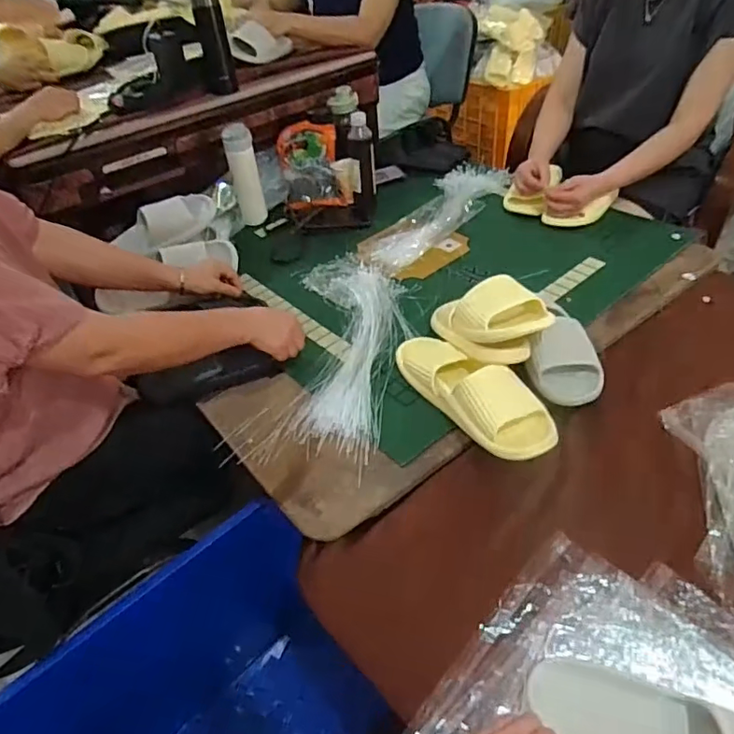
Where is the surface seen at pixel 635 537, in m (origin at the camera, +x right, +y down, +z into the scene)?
(0.325, 0.206, 0.655)

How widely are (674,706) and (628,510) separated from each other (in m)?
0.225

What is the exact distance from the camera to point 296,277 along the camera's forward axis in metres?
1.192

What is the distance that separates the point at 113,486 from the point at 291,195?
2.844 feet

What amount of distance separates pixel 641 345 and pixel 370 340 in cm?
46.0

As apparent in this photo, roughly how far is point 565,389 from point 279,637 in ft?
2.467

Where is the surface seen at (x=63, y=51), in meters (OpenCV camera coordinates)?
(-0.934, -0.969, 1.661)

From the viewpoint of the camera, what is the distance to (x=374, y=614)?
2.031ft

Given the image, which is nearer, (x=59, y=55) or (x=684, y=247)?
(x=684, y=247)

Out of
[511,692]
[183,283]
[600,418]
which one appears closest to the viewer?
[511,692]

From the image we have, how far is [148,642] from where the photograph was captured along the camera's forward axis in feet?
2.832

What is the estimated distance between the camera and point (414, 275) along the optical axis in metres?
1.144

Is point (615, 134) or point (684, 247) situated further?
point (615, 134)

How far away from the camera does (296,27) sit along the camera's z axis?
160.3 centimetres

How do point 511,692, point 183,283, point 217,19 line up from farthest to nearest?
point 217,19 → point 183,283 → point 511,692

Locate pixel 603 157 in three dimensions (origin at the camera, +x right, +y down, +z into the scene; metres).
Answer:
(0.599, -0.531, 1.368)

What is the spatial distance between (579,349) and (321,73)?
1.104 m

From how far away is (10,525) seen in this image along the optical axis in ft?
2.474

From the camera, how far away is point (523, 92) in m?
2.434

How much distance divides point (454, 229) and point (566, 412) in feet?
1.996

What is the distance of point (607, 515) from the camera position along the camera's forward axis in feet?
2.237

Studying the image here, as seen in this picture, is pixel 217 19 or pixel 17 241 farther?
pixel 217 19

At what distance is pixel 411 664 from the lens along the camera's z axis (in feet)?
1.947
